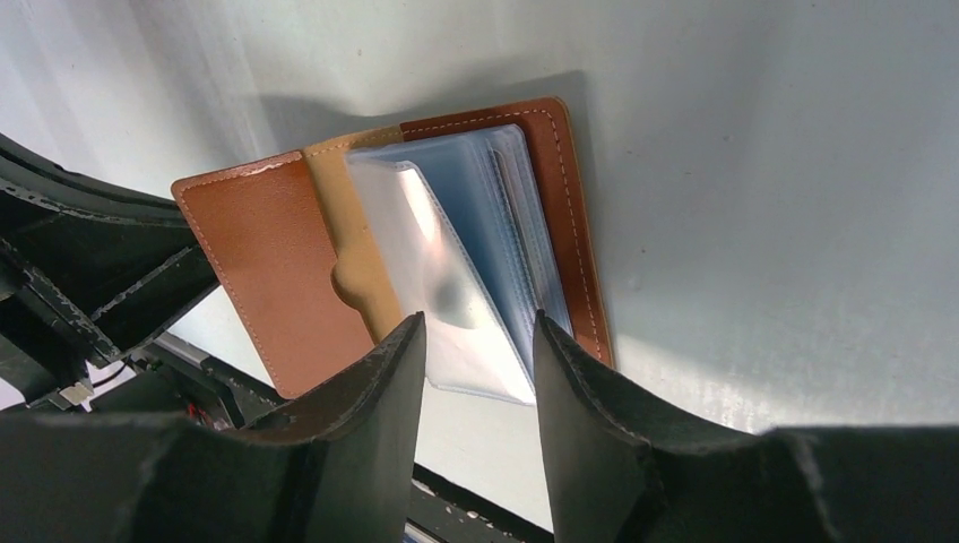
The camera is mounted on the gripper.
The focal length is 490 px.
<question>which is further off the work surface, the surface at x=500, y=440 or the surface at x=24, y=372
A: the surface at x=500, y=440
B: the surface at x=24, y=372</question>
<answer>B</answer>
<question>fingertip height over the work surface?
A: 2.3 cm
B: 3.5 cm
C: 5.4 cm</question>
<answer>A</answer>
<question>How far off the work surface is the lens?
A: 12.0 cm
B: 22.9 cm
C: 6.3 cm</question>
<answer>A</answer>
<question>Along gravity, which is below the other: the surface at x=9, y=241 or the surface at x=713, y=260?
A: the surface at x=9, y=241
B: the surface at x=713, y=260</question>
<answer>B</answer>
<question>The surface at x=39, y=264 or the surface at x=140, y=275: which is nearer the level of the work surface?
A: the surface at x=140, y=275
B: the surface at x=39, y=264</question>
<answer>A</answer>
